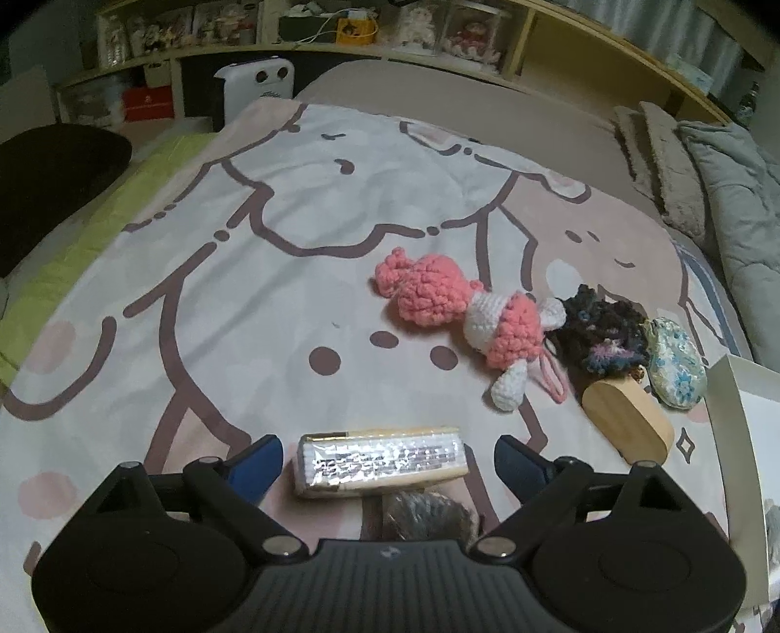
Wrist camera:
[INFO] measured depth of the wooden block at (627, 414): 22.2 cm
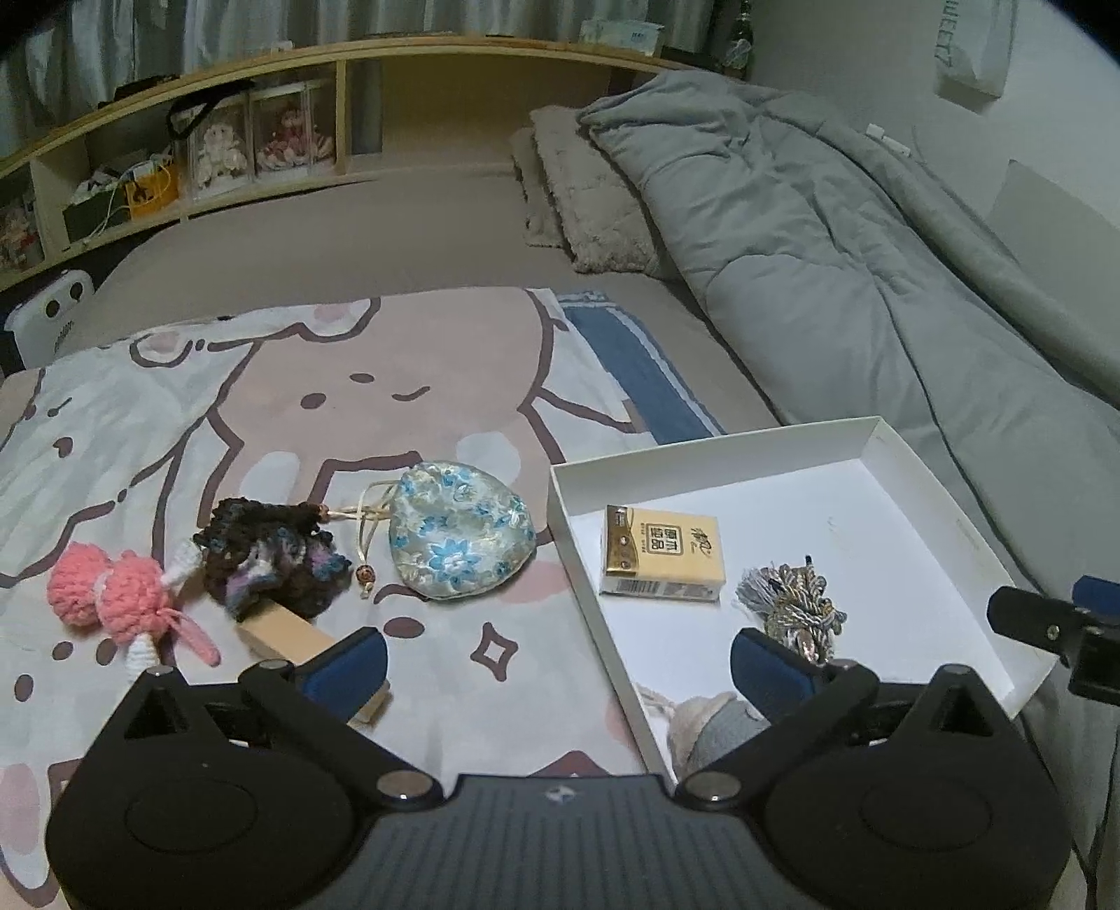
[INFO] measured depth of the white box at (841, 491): 39.9 cm
